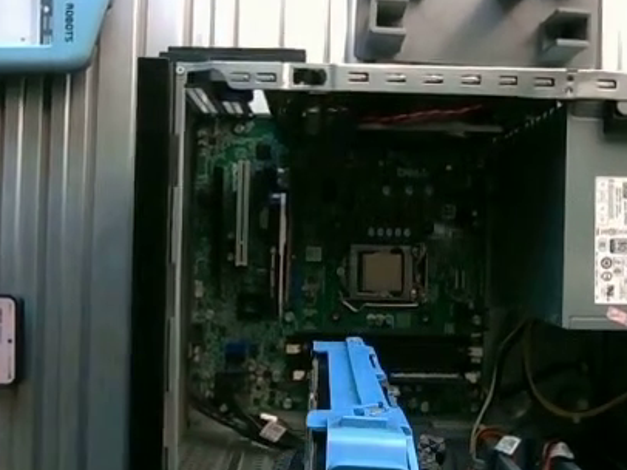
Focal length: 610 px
Please compare the surface at [179, 302] and the surface at [57, 90] and say which is nearer to the camera.
(1) the surface at [179, 302] (2) the surface at [57, 90]
Answer: 1
How far back from the lens is the surface at [36, 415]?
(1) 76 cm (2) 110 cm (3) 52 cm
Answer: 3
In this picture, how far from the camera is the surface at [471, 374]?
(1) 27 cm (2) 49 cm (3) 15 cm
Answer: 2
Work out how far the surface at [136, 399] is from the camera's viewpoint.
(1) 8 cm (2) 16 cm (3) 35 cm (4) 4 cm
Answer: 3
